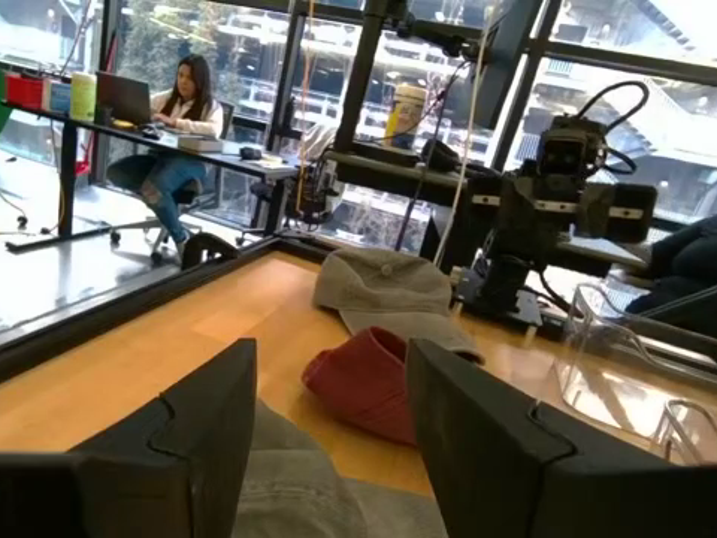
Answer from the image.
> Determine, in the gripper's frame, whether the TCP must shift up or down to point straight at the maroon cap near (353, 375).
down
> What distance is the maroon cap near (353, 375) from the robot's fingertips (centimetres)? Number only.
28.4
